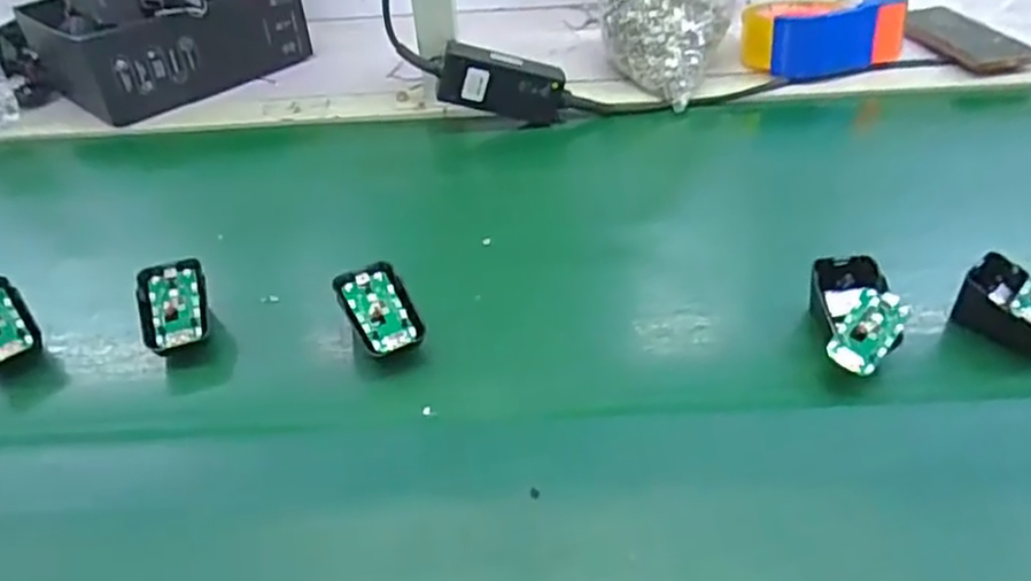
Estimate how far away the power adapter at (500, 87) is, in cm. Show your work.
Endpoints: (441, 69), (563, 99)
Actual size ≈ 11.8 cm
Size in the image = √((563 − 441)² + (99 − 69)²) = 126 px
Focal length ≈ 780 px
Distance from the camera = focal length × actual size / size in the image = 780 × 11.8 / 126 = 73.0 cm
